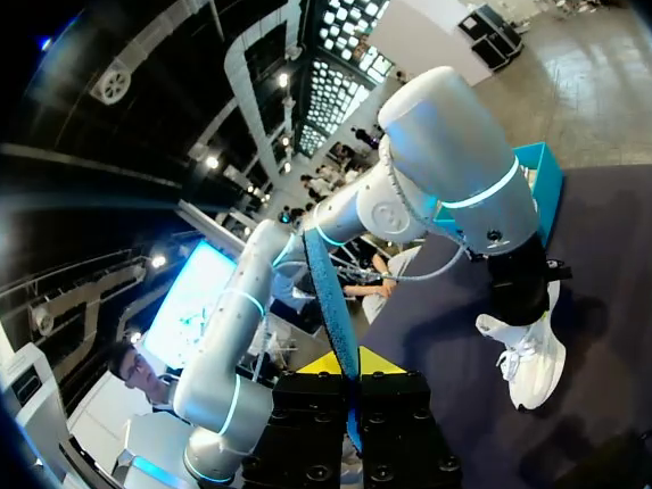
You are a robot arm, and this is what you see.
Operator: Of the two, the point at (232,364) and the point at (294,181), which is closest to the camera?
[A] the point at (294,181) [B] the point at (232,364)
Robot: B
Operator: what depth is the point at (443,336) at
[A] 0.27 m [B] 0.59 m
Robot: B
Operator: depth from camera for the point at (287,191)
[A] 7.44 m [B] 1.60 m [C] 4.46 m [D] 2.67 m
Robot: A
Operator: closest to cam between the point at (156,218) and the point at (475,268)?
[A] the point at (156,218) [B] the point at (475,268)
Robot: B
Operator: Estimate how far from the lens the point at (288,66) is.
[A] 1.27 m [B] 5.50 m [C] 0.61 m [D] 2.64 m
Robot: B
